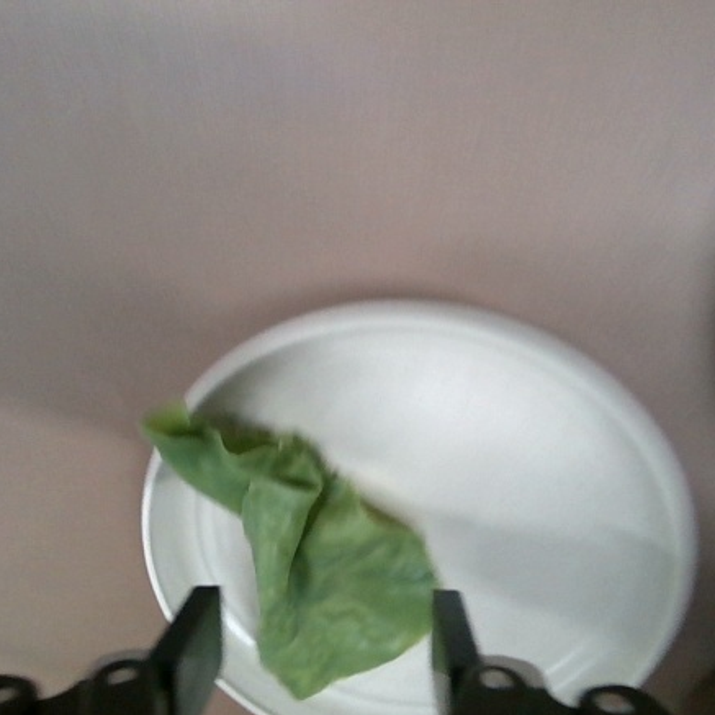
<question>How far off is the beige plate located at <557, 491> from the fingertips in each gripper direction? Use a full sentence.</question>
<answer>Relative to the jaws and in their own frame, the beige plate located at <557, 491> is 78mm right, 24mm up and 64mm forward.</answer>
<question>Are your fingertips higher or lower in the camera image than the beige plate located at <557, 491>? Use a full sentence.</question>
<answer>The fingertips are lower in the camera image.</answer>
